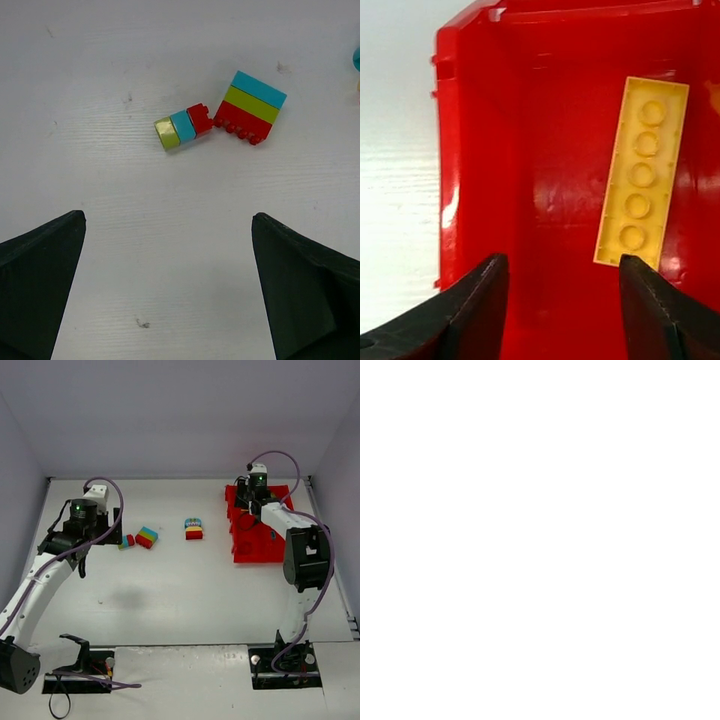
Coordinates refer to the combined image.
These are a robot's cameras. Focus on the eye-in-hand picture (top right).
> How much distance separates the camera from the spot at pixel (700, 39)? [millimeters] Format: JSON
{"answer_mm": 200}
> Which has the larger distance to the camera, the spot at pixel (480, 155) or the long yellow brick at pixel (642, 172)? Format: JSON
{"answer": "long yellow brick at pixel (642, 172)"}
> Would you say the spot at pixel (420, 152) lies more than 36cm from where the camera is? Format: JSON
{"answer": false}
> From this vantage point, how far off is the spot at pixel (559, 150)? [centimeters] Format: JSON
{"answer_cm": 23.5}
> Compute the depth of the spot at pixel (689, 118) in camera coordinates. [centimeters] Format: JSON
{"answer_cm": 22.2}
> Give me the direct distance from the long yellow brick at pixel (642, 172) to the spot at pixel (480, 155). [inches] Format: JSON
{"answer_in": 3.2}
